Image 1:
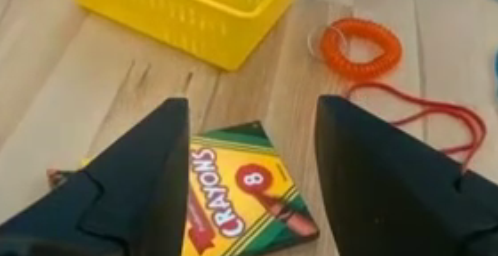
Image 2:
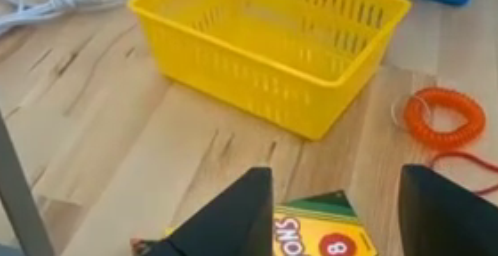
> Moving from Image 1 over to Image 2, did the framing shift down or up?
Up
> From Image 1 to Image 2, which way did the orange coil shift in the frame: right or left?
Right
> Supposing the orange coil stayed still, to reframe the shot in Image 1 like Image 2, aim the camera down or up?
Up
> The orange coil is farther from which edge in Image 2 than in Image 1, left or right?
Left
